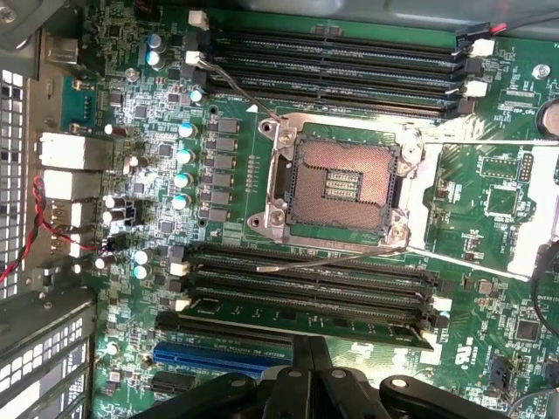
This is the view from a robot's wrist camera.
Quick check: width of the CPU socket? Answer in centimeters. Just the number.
5.8
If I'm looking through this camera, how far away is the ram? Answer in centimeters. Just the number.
19.4
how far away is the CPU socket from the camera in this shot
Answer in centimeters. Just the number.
20.1
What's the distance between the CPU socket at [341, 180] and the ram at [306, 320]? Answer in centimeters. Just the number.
8.3
